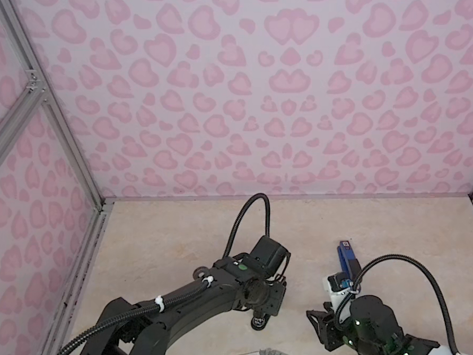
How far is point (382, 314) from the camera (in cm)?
63.7
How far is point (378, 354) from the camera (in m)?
0.68
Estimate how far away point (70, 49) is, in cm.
90.8
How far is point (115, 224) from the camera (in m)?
1.18
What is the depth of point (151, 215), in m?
1.20
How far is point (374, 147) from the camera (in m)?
1.13
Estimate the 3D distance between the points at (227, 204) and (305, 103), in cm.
38.6
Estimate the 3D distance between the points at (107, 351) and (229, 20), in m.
0.73
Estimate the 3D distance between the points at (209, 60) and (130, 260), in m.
0.56
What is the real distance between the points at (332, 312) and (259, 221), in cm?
47.5
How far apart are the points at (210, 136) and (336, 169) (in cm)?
38.6
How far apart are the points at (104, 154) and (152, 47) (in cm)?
35.8
